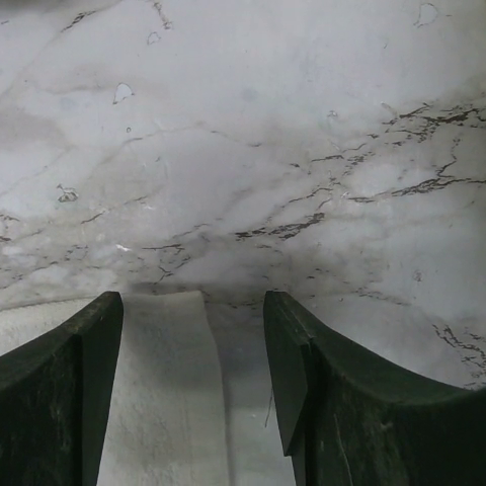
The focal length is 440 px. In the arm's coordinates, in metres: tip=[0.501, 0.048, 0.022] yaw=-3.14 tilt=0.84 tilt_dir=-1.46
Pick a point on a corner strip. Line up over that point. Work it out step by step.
Corner strip: at (166, 396)
Spot straight below the gripper: (196, 297)
Gap right in the image ~ -0.011 m
Gap up in the image ~ -0.037 m
Image right, in the arm's axes = (cos(yaw), sin(yaw)) = (cos(-3.14), sin(-3.14)) = (-1.000, -0.002)
Image up, in the arm's axes = (-sin(yaw), cos(yaw)) = (0.002, -1.000)
Move = gap right * image right + gap up * image up = -0.011 * (-1.000, -0.002) + (-0.037) * (0.002, -1.000) = (0.011, 0.037) m
Target = tip + move = (0.501, 0.048) + (0.011, 0.037) = (0.512, 0.085) m
Distance to move = sqrt(0.011**2 + 0.037**2) = 0.039 m
Lined up to begin with (within 0.02 m)? 0.039 >= 0.02, so no
